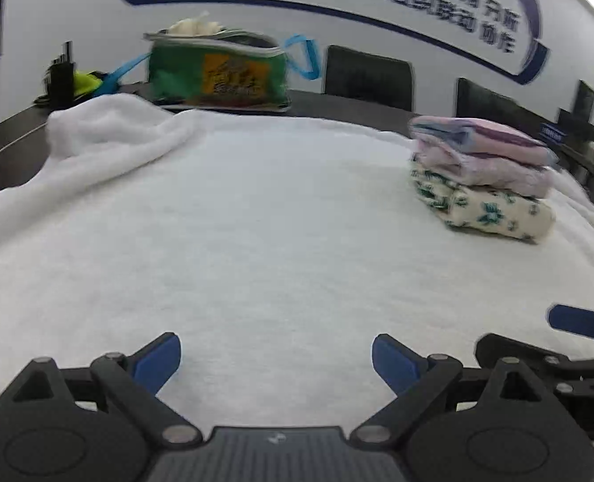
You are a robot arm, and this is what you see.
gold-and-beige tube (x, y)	gold-and-beige tube not found
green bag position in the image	218,72
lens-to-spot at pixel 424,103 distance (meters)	2.557
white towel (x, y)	260,223
